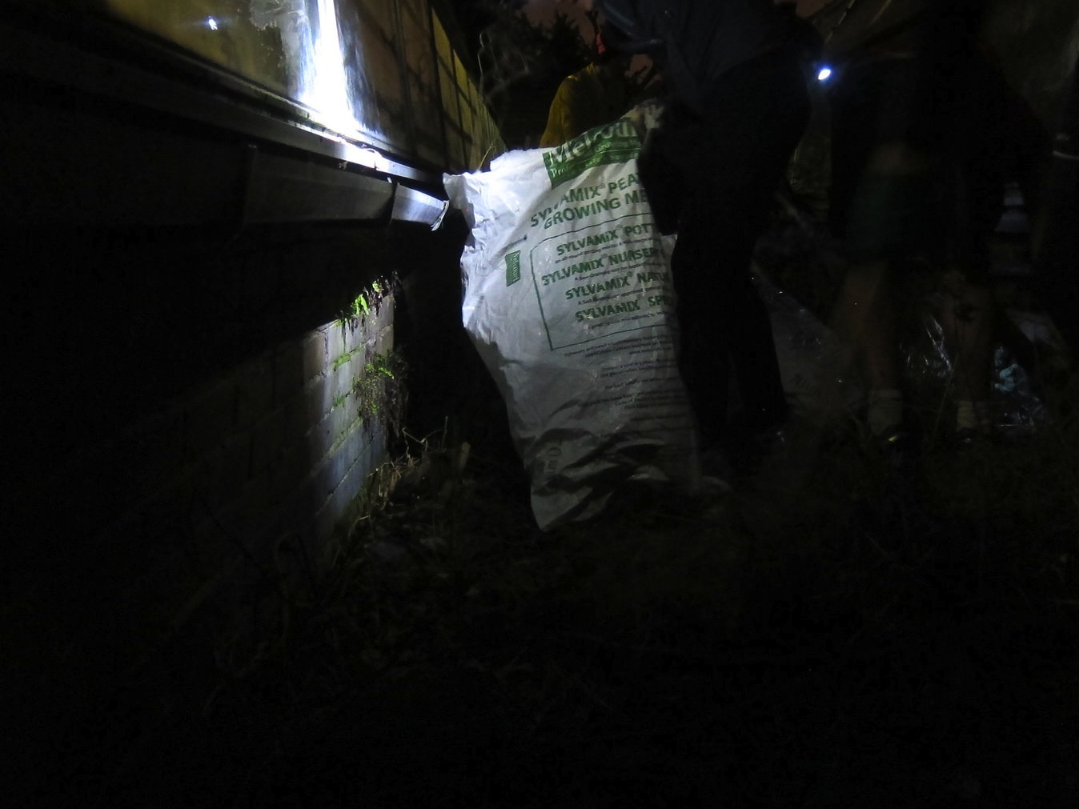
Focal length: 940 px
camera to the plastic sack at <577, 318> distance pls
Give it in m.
2.049 m

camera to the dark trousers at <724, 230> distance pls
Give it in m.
2.041 m

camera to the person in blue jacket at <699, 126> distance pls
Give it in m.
2.163 m

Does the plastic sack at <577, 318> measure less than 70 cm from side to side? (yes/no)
Yes

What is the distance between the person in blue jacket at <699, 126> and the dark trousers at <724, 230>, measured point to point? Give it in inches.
11.0 in

